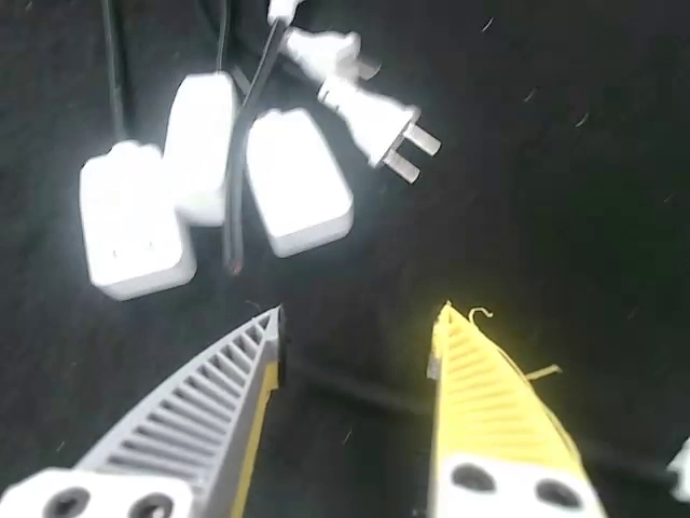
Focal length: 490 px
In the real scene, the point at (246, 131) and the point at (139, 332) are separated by three inches, point to point.
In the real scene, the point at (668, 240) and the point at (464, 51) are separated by five inches, point to point.
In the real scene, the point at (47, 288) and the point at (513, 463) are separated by seven inches, point to point.
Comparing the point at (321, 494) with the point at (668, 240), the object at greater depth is the point at (668, 240).
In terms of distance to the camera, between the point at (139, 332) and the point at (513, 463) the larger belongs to the point at (139, 332).
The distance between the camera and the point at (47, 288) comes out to seven inches.
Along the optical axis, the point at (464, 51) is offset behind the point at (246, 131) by two inches.
